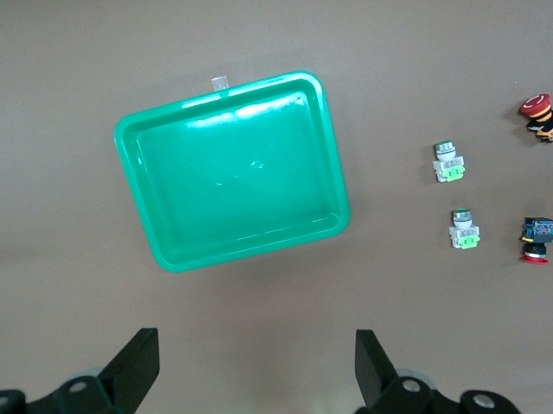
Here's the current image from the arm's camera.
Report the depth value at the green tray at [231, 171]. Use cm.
about 55.4 cm
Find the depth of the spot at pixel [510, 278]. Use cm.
about 60.0 cm
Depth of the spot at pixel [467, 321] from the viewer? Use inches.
about 24.3 in
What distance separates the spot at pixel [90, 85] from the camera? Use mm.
about 525 mm
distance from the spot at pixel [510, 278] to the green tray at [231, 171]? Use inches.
about 21.0 in
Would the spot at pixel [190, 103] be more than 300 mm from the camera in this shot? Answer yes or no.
yes
